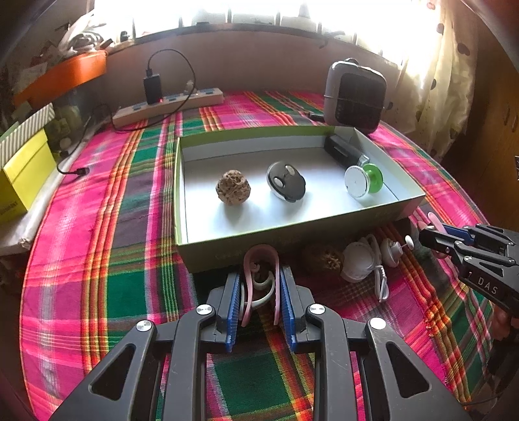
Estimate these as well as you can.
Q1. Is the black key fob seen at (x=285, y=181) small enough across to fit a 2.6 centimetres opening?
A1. no

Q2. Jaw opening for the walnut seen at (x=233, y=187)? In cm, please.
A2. 2.7 centimetres

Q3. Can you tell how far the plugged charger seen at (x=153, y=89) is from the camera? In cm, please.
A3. 31.6 centimetres

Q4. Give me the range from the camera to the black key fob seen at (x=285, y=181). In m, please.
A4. 0.173 metres

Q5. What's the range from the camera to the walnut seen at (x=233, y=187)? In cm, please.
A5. 15.8 centimetres

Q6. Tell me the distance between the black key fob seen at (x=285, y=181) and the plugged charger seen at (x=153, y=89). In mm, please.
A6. 379 millimetres

